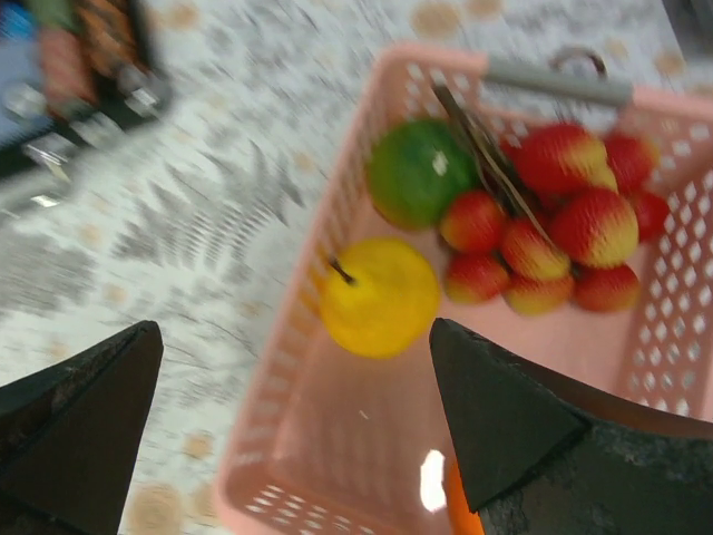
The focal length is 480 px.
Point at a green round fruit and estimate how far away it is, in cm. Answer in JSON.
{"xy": [417, 173], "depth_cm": 29.9}
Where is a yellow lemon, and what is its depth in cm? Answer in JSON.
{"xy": [380, 295], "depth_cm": 25.9}
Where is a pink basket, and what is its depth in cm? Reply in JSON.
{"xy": [701, 334], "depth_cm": 23.5}
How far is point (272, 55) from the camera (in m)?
0.408
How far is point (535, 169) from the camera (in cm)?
23.6
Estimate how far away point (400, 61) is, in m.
0.298
